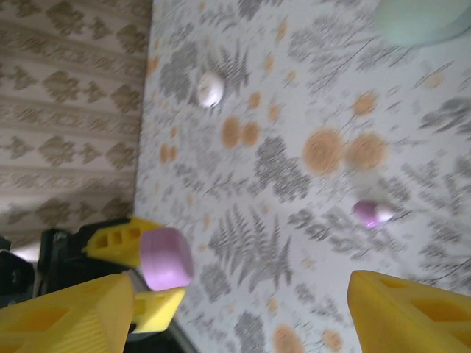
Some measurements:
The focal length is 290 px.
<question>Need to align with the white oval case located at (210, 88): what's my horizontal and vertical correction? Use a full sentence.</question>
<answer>The end effector points straight at the white oval case after shifting 1.3 inches to the left and 0.6 inches up.</answer>
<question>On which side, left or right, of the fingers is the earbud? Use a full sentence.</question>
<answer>The lateral correction needed for the earbud is to the right.</answer>
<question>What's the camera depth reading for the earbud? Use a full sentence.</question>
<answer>The camera sees the earbud at a depth of 8.2 inches.</answer>
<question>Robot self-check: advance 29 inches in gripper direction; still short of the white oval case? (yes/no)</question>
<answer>no</answer>
